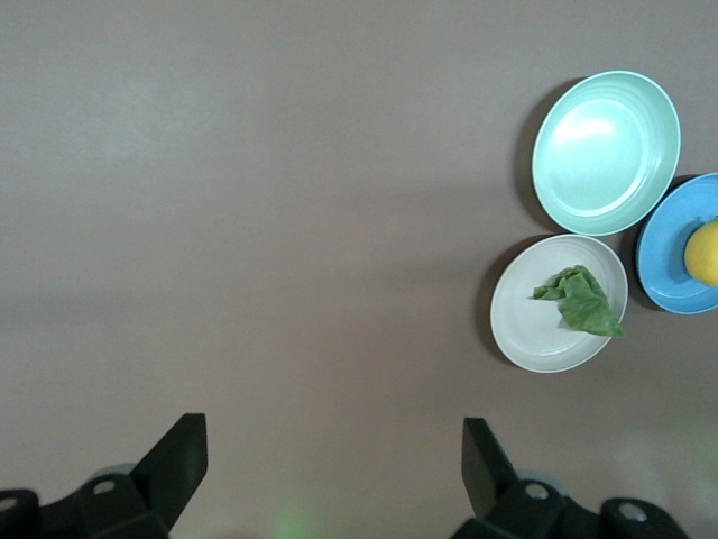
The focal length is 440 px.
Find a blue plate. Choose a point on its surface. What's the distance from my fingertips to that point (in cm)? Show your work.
Where the fingertips would meet: at (335, 438), depth ≈ 16.4 cm
Blue plate: at (663, 275), depth ≈ 61.6 cm
Forward = object depth − fingertip depth = 61.6 − 16.4 = 45.2 cm
Right of the fingertips ≈ 44.1 cm
Down from the fingertips ≈ -6.0 cm
Straight-line distance = √(forward² + right² + down²) = √(45.2² + 44.1² + (-6.0)²) = 63.4 cm
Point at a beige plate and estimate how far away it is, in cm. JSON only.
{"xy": [524, 328], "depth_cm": 60.8}
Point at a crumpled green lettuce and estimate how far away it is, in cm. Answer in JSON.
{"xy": [579, 301], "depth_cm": 59.1}
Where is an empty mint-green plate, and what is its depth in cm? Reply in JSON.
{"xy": [606, 153], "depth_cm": 55.4}
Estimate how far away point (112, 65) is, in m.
0.46
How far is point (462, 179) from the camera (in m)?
0.54
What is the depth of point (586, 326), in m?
0.59
